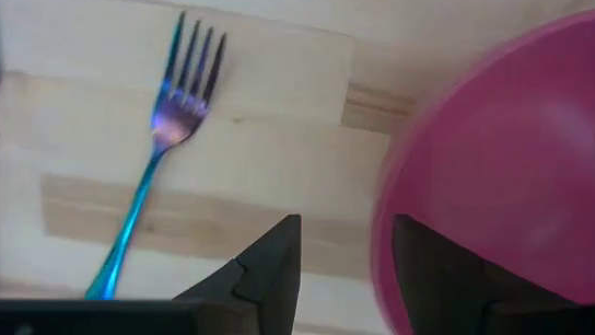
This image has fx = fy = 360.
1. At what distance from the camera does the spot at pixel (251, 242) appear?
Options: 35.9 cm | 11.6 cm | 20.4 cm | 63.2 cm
20.4 cm
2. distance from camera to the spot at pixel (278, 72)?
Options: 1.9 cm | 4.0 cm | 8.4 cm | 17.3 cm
17.3 cm
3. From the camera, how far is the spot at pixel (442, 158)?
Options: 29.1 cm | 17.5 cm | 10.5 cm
17.5 cm
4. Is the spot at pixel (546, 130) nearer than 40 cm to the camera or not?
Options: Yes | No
Yes
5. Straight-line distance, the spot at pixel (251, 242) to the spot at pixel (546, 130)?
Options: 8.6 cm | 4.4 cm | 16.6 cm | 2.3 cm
16.6 cm
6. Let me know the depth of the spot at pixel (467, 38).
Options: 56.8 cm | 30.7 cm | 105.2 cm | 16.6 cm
16.6 cm
